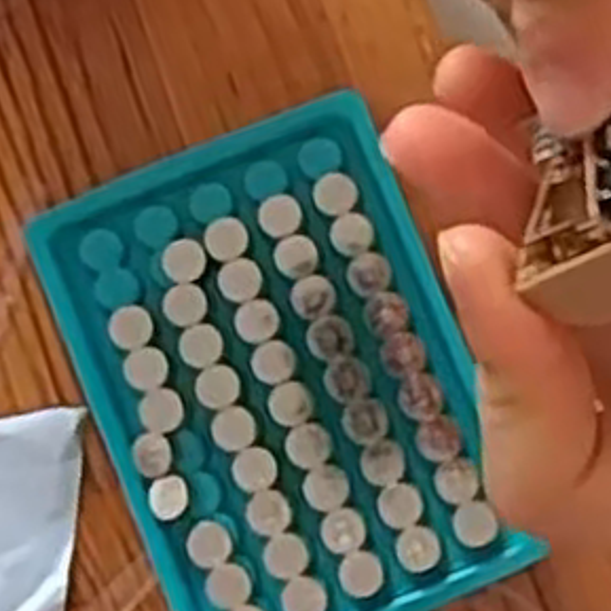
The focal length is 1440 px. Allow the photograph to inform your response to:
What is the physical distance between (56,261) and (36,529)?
0.233 feet

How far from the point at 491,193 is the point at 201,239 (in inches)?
7.56

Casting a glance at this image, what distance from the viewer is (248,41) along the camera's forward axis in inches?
15.87

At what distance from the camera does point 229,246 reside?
1.234ft

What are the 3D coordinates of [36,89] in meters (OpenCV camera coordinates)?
(-0.075, -0.060, 0.404)

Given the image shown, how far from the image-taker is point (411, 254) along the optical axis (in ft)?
1.234

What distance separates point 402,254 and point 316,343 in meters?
0.032

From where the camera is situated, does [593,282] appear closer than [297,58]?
Yes

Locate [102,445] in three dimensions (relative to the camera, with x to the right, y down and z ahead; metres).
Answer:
(-0.055, 0.037, 0.397)

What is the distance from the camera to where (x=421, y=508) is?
1.215 ft

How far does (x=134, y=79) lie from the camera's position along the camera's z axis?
40.5cm

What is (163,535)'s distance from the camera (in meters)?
0.374

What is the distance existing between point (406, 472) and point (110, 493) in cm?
8.2

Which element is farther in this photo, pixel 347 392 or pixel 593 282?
pixel 347 392

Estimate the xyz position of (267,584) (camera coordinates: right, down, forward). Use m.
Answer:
(-0.009, 0.070, 0.370)

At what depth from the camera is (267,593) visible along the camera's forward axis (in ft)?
1.214

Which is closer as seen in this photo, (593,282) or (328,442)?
(593,282)

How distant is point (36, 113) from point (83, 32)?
0.026 meters

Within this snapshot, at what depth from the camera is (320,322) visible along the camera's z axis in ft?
1.231

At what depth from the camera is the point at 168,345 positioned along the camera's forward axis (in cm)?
37.8

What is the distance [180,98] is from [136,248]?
4.9 cm
